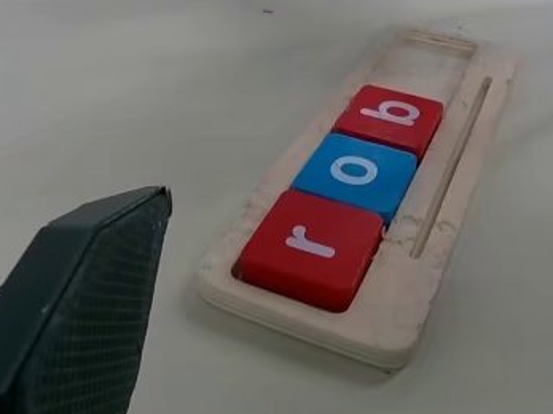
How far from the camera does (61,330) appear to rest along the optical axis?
67 millimetres

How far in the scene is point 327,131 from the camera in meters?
0.20

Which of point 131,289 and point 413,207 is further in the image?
point 413,207

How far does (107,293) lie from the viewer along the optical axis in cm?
7.7

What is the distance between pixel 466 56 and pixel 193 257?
0.465 ft

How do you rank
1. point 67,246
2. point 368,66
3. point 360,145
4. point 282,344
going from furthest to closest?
point 368,66 → point 360,145 → point 282,344 → point 67,246

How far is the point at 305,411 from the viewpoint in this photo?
5.36 inches

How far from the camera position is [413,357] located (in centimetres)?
14.5

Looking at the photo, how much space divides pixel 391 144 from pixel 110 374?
129 mm

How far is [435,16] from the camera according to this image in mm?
279

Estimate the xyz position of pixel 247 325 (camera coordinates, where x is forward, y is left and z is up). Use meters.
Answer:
(0.154, 0.007, -0.028)

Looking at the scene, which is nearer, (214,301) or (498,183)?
(214,301)

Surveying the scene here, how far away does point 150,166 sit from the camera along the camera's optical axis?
202 millimetres

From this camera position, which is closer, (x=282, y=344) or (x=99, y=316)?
(x=99, y=316)

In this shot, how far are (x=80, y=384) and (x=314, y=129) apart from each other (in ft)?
0.47

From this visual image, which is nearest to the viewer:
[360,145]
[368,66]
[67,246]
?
[67,246]

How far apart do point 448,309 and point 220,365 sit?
0.187ft

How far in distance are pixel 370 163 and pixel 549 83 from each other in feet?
0.34

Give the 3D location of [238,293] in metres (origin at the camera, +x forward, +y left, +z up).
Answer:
(0.151, 0.009, -0.020)

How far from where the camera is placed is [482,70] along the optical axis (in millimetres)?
231

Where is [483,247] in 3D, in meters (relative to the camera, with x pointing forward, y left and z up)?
(0.171, -0.058, -0.011)

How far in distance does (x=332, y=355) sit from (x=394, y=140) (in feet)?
0.24

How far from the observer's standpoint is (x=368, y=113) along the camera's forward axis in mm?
202
